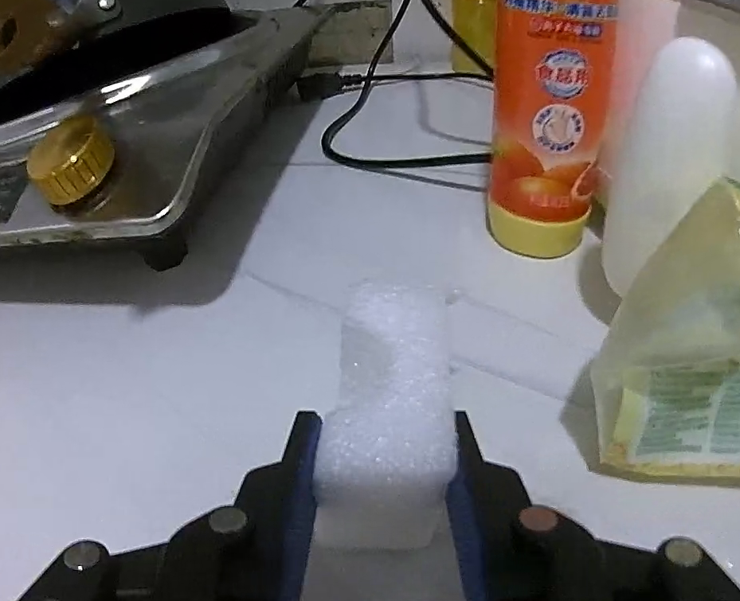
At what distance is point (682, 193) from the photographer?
135mm

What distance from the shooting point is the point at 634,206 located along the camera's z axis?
0.491ft

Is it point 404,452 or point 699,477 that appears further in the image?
point 699,477

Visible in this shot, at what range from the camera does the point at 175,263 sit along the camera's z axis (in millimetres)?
251

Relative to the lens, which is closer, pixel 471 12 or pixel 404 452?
pixel 404 452

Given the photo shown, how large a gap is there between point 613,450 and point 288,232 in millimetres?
198

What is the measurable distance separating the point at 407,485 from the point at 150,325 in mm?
170

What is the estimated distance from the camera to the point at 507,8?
164mm

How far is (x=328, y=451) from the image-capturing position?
0.100 meters

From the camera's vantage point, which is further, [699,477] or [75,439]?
[75,439]

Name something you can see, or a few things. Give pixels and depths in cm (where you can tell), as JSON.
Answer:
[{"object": "white foam block", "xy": [397, 347], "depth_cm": 12.2}, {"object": "white counter", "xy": [26, 395], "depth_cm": 19.1}, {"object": "black cable", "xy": [376, 161]}, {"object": "orange dish soap bottle", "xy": [552, 76], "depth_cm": 17.0}]

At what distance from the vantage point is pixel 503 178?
21.7 centimetres

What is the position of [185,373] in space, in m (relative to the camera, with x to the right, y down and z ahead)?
(-0.078, 0.031, 0.196)

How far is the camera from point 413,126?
1.193 feet

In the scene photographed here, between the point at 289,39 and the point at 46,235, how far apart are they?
22.7cm

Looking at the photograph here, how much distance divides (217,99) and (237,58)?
7.5 centimetres

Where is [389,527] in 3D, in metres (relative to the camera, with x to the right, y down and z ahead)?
(0.005, 0.055, 0.110)

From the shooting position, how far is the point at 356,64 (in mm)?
506
